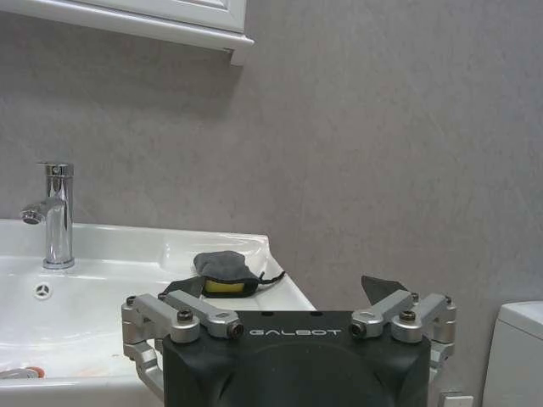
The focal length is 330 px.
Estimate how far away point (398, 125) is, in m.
0.81
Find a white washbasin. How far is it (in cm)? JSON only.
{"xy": [61, 314], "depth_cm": 55.8}
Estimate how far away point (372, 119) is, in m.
0.79
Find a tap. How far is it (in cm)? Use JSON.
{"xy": [53, 211], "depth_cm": 58.3}
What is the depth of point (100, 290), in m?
0.58
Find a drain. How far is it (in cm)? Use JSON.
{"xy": [42, 290], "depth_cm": 55.8}
